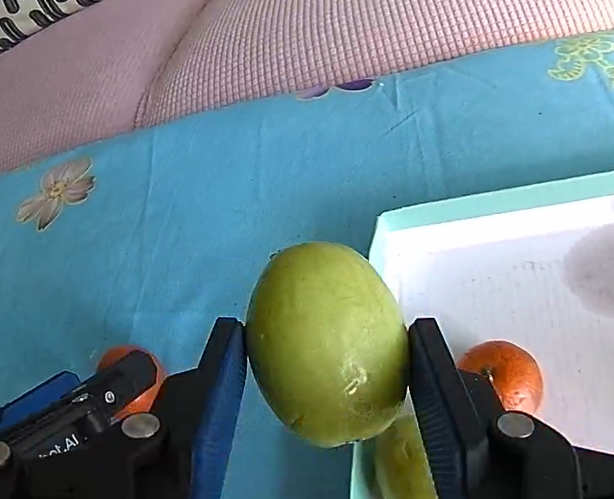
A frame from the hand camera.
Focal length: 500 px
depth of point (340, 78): 39.0 centimeters
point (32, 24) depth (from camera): 73.9 centimeters
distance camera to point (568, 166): 24.1 centimeters
